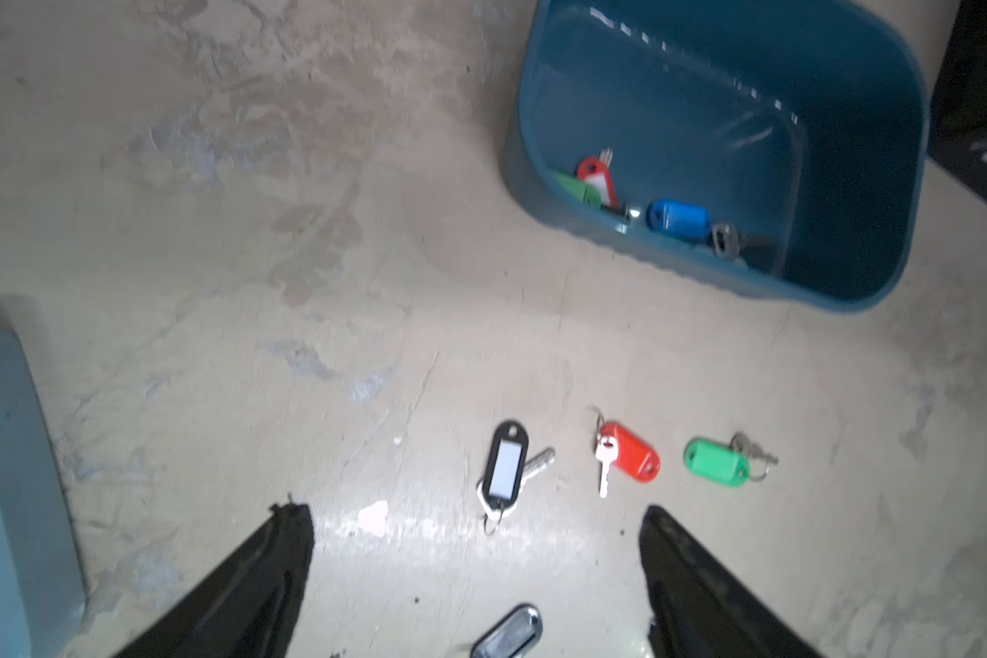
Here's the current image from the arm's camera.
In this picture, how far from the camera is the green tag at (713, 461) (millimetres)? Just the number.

258

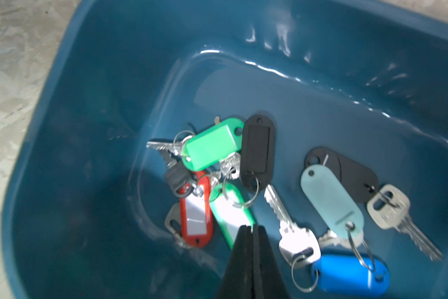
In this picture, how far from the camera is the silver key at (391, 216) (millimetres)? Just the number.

123

